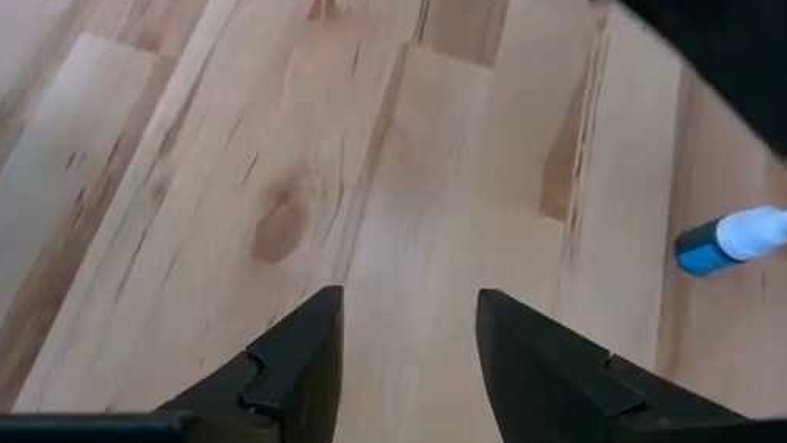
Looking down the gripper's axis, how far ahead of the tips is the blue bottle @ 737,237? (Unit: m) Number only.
0.076
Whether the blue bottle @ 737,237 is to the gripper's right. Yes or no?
yes
